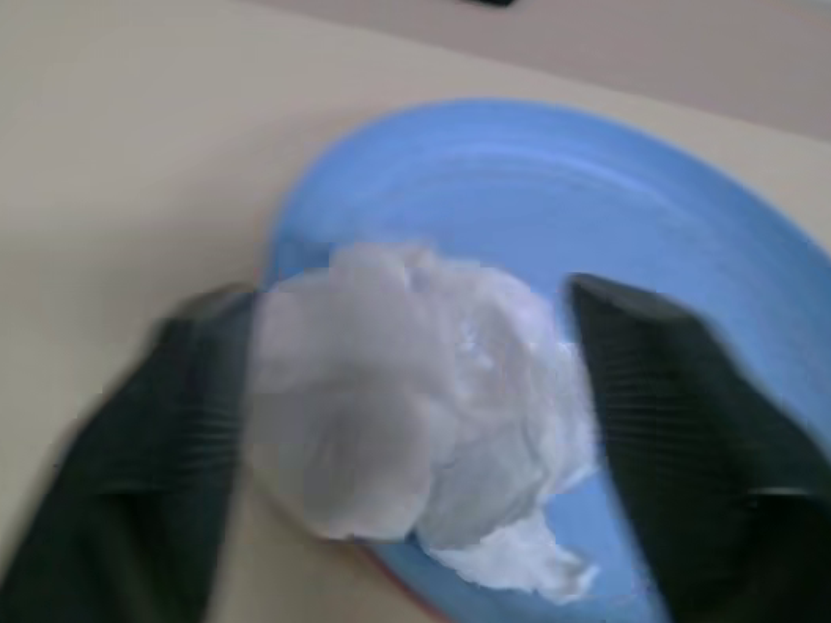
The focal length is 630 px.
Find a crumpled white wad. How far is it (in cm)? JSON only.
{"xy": [417, 427], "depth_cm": 12.2}
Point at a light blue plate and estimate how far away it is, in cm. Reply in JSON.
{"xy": [732, 254], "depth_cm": 22.8}
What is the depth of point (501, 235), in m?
0.221
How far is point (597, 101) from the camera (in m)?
0.303
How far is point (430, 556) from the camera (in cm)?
13.0
